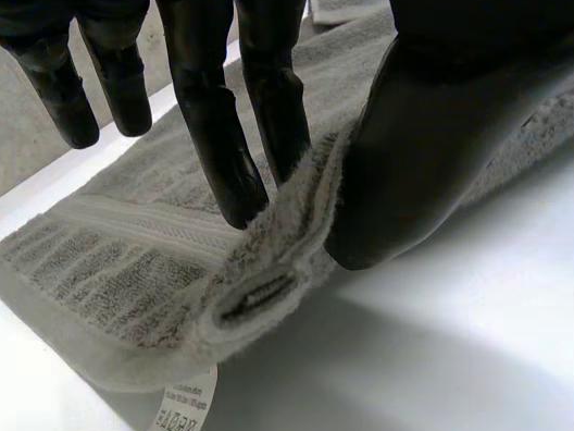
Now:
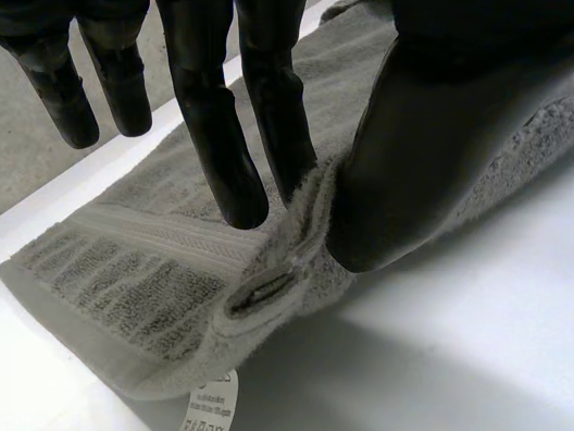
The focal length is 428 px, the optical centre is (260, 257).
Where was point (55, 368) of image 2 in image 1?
[34, 359]
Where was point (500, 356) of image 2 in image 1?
[509, 334]
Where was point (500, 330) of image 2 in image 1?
[508, 307]
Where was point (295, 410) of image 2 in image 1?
[288, 397]
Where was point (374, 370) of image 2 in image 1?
[373, 352]
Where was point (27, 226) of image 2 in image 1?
[10, 218]
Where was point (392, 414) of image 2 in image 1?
[394, 397]
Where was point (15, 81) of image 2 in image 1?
out of view
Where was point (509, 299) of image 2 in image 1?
[516, 276]
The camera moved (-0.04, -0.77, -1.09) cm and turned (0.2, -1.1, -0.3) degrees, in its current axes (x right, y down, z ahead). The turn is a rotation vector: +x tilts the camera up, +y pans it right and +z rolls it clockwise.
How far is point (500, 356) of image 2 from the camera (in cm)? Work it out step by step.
Match in image 1: (509, 334)
Lens distortion: small
Corrected for the turn = (509, 334) rotated by (-0.2, 1.1, 0.3) degrees = (520, 338)
Shift in x = 520 - 500 = 20 px
Pixels from centre = 520 - 260 = 260 px
Depth = (focal length * move right - pixels from centre * move ahead) / shift = (428 * (-0.04) - 260 * (-1.09)) / 20 = (-17.12 - (-283.4)) / 20 = 266.28 / 20 = 13.3 cm
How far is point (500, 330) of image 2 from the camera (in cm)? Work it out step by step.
Match in image 1: (508, 307)
Lens distortion: small
Corrected for the turn = (508, 307) rotated by (-0.2, 1.1, 0.3) degrees = (519, 310)
Shift in y = 310 - 330 = -20 px
Pixels from centre = 310 - 257 = 53 px
Depth = (focal length * move down - pixels from centre * move ahead) / shift = (428 * (-0.77) - 53 * (-1.09)) / (-20) = (-329.56 - (-57.77)) / (-20) = -271.79 / (-20) = 13.6 cm
